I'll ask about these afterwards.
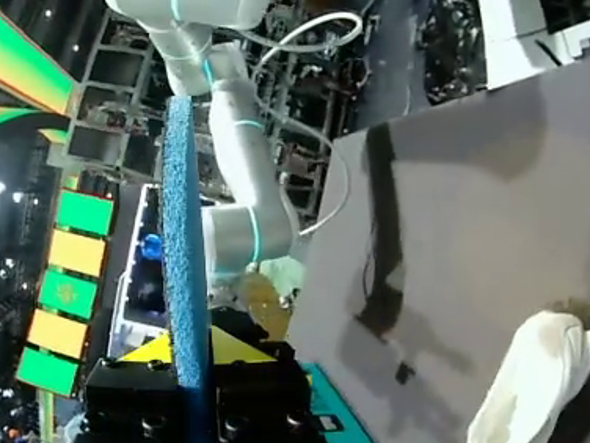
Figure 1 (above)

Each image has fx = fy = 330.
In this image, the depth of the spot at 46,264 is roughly 17.8 ft.
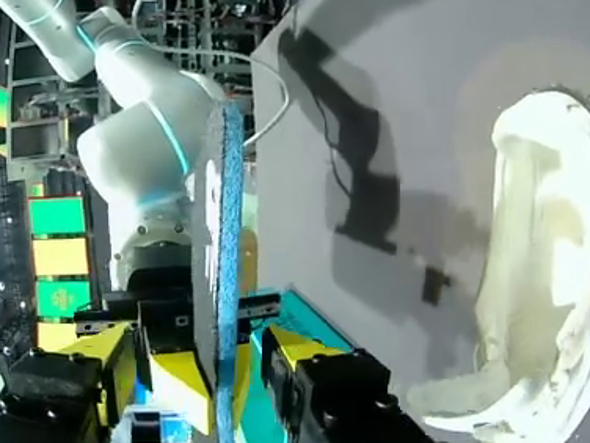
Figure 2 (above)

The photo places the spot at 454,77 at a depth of 1.0 ft.
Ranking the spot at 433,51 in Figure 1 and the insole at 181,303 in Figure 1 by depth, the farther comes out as the spot at 433,51 in Figure 1.
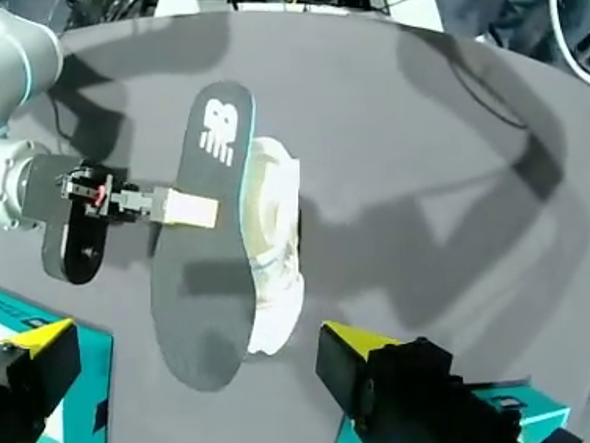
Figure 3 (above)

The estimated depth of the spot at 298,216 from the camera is 1.6 ft.
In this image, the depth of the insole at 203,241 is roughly 0.8 ft.
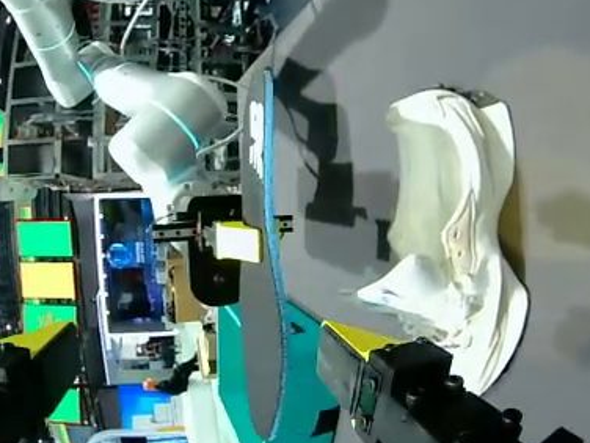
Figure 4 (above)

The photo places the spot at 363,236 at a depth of 1.6 ft.
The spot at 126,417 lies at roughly 18.2 ft from the camera.
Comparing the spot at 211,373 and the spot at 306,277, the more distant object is the spot at 211,373.
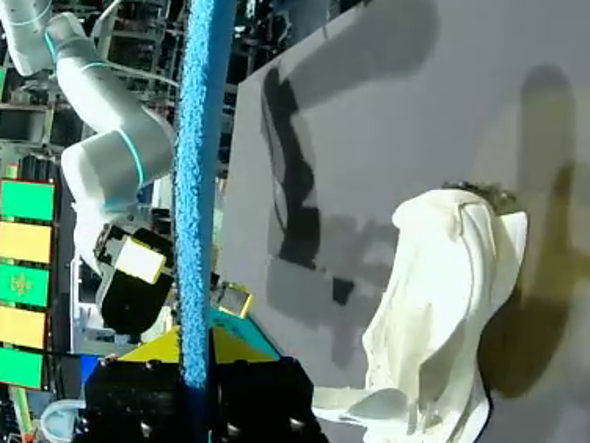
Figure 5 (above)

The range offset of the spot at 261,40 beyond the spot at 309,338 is 6.4 ft.
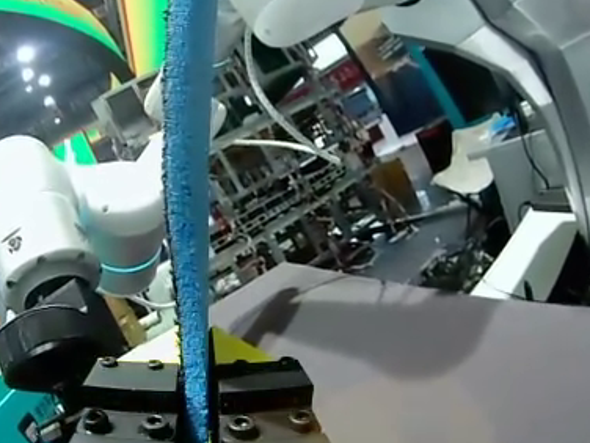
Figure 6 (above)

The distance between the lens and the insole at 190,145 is 0.2 ft.
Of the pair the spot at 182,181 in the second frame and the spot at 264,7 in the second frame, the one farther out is the spot at 264,7 in the second frame.
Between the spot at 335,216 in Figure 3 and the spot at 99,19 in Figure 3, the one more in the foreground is the spot at 335,216 in Figure 3.
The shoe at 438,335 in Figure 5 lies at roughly 0.7 ft from the camera.
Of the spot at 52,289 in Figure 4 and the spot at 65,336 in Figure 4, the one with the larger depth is the spot at 52,289 in Figure 4.
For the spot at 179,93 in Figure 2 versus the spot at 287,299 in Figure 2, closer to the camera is the spot at 179,93 in Figure 2.
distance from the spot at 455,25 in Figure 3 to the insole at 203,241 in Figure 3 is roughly 5.8 ft
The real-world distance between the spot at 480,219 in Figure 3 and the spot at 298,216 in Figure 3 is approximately 1.0 ft.
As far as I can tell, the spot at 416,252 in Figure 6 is 7.8 ft from the camera.
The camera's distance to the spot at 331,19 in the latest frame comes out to 1.2 ft.
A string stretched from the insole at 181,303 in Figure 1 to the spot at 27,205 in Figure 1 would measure 24.4 ft.
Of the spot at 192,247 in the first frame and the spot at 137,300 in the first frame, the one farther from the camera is the spot at 137,300 in the first frame.
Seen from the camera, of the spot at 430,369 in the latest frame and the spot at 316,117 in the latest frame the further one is the spot at 316,117 in the latest frame.
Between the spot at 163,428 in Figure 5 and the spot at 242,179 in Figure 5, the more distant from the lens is the spot at 242,179 in Figure 5.
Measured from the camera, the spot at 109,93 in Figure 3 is 1.7 ft away.
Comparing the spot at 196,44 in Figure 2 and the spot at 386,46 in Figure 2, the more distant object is the spot at 196,44 in Figure 2.
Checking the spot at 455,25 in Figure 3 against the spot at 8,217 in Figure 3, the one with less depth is the spot at 8,217 in Figure 3.
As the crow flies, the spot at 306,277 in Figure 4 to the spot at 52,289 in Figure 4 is 22.5 ft.
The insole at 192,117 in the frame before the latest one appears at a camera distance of 0.2 ft.
